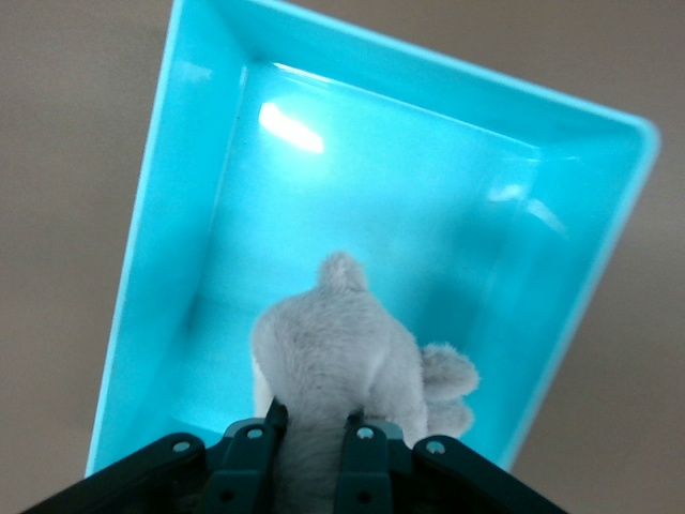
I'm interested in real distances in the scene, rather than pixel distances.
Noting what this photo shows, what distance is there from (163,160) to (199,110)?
0.041m

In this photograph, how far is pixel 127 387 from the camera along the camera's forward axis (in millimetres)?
264

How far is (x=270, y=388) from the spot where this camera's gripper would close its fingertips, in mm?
29

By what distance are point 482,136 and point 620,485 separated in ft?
1.079

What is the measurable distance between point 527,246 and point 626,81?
0.137 meters

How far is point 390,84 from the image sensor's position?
0.848 ft

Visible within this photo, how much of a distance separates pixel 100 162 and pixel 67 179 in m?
0.029

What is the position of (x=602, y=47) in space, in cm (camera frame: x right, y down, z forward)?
(17.8, -14.8, 28.5)

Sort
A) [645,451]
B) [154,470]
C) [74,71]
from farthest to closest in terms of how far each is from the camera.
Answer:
[645,451], [74,71], [154,470]

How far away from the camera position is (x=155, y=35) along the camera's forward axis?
0.943 feet

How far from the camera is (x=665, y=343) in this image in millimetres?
333

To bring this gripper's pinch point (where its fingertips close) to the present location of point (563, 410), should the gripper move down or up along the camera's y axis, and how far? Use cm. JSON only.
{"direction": "down", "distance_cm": 6.4}

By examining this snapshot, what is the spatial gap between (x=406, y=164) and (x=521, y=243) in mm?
101

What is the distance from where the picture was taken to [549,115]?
0.223m

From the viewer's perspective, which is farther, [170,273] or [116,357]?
[170,273]

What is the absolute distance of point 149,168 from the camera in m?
0.211

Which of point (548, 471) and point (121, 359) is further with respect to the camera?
point (548, 471)

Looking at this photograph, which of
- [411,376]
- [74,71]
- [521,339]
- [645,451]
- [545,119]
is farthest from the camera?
[645,451]

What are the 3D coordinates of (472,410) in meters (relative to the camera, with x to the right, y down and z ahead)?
(0.091, 0.107, 0.296)

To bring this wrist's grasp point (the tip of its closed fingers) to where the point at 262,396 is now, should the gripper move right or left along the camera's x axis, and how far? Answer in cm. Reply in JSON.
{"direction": "left", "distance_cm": 2.0}

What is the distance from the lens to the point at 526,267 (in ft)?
0.927

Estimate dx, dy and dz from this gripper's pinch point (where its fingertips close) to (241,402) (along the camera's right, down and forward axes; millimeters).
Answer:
(-78, 57, 186)

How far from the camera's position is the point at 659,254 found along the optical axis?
1.041ft

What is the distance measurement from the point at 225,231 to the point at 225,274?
0.111 ft

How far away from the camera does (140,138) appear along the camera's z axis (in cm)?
30.4

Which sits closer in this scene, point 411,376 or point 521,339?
point 411,376

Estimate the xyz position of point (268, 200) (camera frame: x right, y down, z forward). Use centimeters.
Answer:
(-5.8, -4.6, 31.1)
